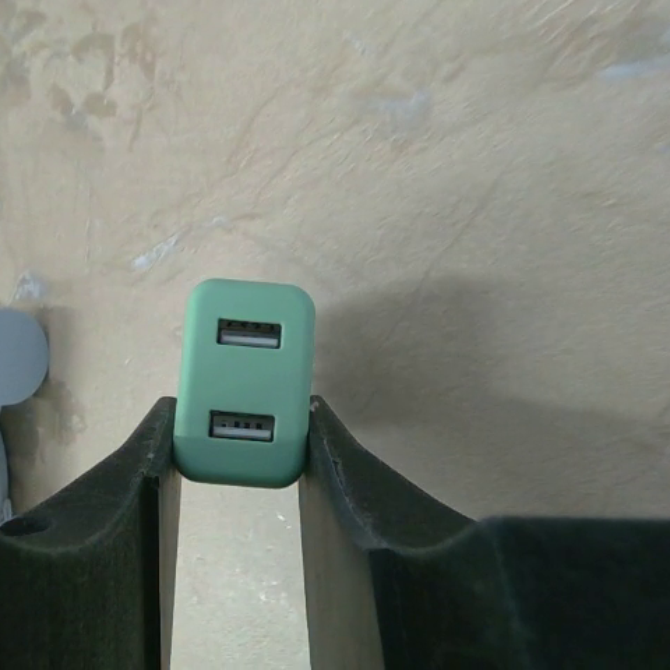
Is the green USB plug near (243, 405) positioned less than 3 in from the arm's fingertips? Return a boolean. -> true
